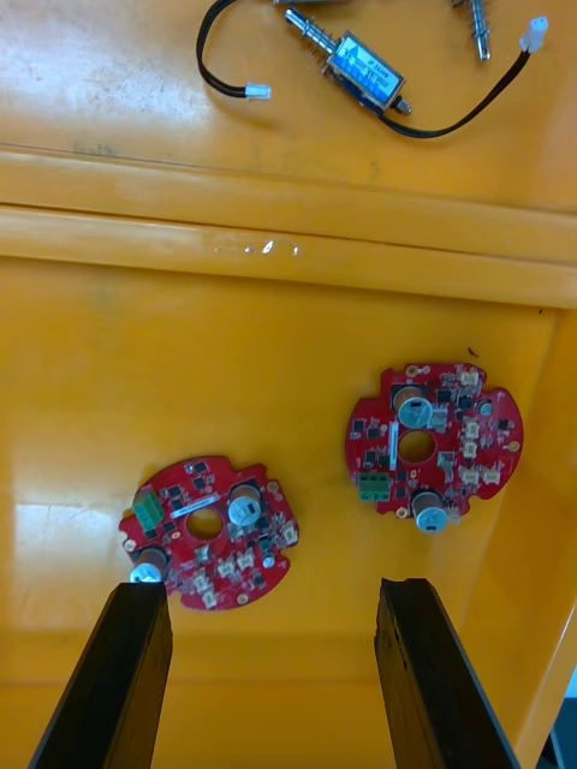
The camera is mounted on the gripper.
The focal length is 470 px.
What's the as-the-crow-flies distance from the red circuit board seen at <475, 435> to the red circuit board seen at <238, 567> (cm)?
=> 14.3 cm
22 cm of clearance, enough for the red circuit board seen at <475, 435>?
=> Yes
